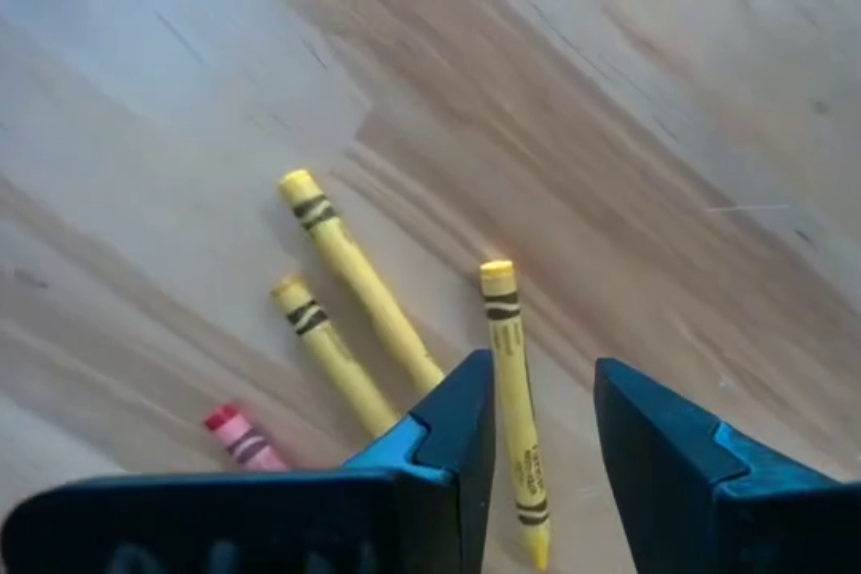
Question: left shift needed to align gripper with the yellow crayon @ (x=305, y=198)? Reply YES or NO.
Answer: YES

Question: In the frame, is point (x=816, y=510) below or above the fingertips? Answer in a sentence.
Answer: Point (x=816, y=510) appears below the fingertips in the frame.

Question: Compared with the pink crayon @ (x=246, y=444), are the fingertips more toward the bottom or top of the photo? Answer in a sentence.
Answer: The fingertips are nearer the top of the photo than the pink crayon @ (x=246, y=444).

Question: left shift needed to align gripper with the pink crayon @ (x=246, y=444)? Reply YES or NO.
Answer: YES

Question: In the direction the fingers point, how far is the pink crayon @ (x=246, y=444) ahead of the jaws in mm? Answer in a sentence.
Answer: For the fingertips to be even with the pink crayon @ (x=246, y=444), the arm must advance 23mm.

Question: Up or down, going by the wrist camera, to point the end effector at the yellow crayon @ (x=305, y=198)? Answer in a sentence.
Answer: For the fingers to point right at the yellow crayon @ (x=305, y=198), the wrist-cam view says move up.

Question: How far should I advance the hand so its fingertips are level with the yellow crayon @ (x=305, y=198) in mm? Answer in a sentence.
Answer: For the fingertips to be even with the yellow crayon @ (x=305, y=198), the arm must advance 34mm.

